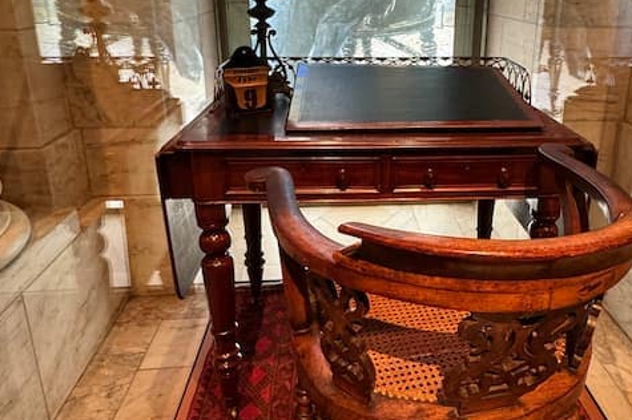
- the dark lamp stand @ (261, 11) depth (meters): 1.59
- the wooden writing desk @ (351, 162) distance to camera (meters): 1.34
